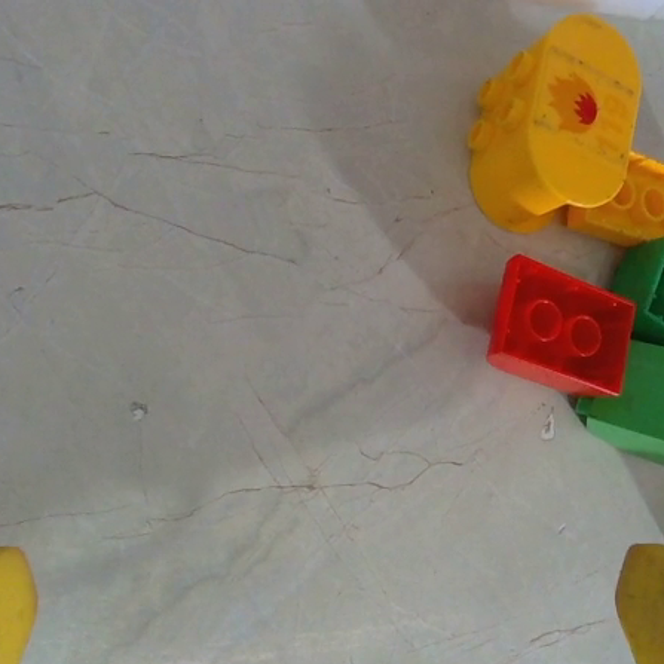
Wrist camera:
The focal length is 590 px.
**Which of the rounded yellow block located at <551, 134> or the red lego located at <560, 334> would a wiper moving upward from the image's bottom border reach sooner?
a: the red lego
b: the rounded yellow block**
a

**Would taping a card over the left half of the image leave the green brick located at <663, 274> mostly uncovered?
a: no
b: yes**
b

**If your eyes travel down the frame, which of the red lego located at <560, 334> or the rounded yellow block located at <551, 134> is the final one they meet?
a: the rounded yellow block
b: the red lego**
b

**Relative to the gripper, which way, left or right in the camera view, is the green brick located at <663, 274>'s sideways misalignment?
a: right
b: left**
a

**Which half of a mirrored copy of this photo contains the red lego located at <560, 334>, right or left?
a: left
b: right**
a

